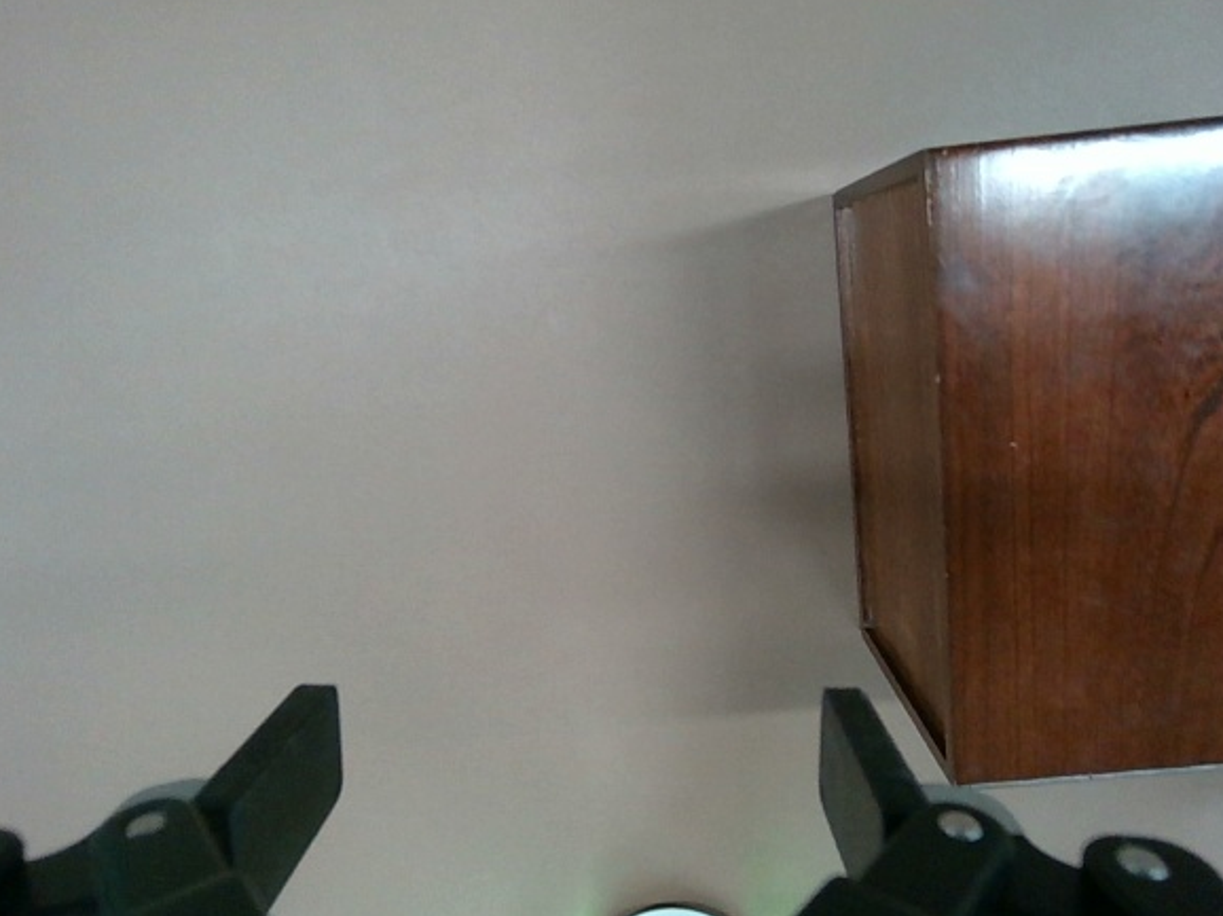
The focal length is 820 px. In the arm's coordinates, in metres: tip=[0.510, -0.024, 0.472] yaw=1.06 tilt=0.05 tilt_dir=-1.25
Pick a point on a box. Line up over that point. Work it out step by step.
Box: at (1090, 455)
Going straight down, the gripper lands at: (640, 423)
Gap right in the picture: about 0.237 m
Gap up in the picture: about 0.007 m (measured in the arm's xy plane; from this camera angle, the point appears below the landing spot)
Picture right, in the arm's axes = (cos(yaw), sin(yaw)) = (cos(1.06), sin(1.06)) = (0.489, 0.872)
Picture up, in the arm's axes = (-sin(yaw), cos(yaw)) = (-0.872, 0.489)
Move = gap right * picture right + gap up * picture up = 0.237 * (0.489, 0.872) + 0.007 * (-0.872, 0.489) = (0.110, 0.210) m
Target = tip + move = (0.510, -0.024) + (0.110, 0.210) = (0.620, 0.186) m
Distance to move = sqrt(0.110^2 + 0.210^2) = 0.237 m
Lined up to begin with (within 0.02 m)? 0.237 >= 0.02, so no
